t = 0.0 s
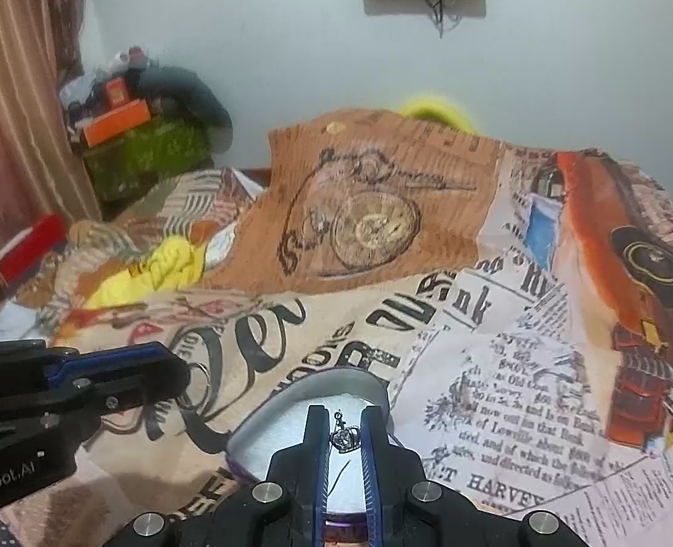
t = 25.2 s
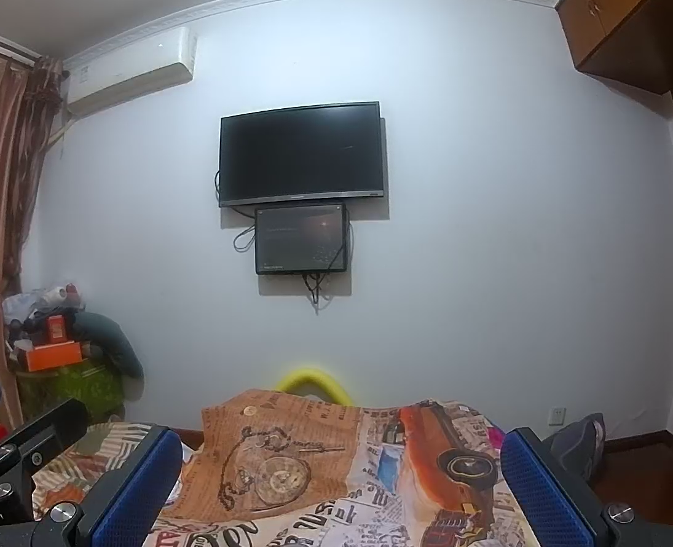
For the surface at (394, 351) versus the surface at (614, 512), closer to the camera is the surface at (614, 512).
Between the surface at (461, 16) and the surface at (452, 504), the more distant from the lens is the surface at (461, 16).
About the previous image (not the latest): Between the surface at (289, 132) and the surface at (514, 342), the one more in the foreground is the surface at (514, 342).
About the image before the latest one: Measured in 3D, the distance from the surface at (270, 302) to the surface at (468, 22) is 1151 millimetres.
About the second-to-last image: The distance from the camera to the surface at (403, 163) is 562 millimetres.
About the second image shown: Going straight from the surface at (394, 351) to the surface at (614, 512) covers 1596 millimetres.
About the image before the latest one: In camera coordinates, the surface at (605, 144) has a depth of 1019 millimetres.
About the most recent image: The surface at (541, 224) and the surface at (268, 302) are 1297 millimetres apart.
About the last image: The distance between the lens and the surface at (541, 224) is 1543 millimetres.
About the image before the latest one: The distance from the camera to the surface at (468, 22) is 998 millimetres.
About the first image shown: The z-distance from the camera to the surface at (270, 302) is 457 millimetres.
